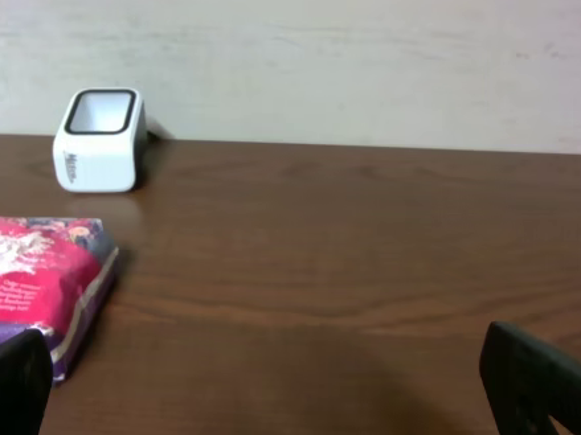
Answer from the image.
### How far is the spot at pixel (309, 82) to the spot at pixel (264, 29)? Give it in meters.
0.087 meters

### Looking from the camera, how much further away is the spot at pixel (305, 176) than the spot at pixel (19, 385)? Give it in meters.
0.443 meters

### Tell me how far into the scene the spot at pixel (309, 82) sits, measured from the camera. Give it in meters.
0.561 meters

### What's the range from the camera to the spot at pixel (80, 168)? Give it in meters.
0.447 meters

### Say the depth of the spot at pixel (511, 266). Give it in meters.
0.390 meters

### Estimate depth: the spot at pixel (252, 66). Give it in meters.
0.549 meters

